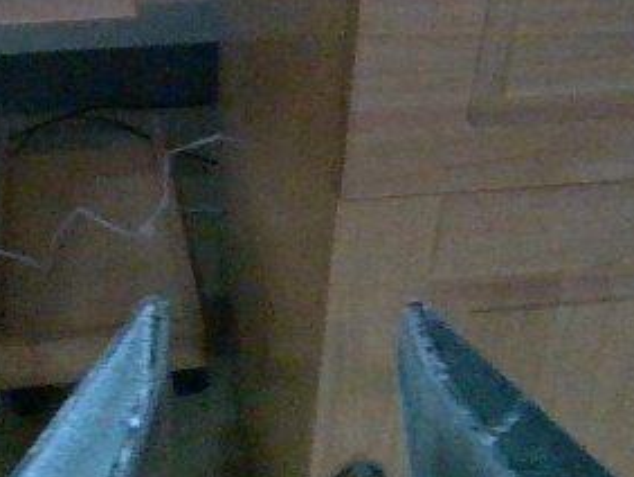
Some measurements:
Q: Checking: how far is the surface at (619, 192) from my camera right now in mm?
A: The camera is 524 mm from the surface at (619, 192).
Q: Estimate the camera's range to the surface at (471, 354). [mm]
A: I'd say 93 mm.
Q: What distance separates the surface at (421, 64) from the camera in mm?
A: 443 mm or so.
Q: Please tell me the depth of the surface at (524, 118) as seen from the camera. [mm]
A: 476 mm, roughly.
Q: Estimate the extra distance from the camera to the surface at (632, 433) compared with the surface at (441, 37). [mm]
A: The surface at (632, 433) is farther by 236 mm.
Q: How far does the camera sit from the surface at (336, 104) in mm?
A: About 470 mm from the camera.
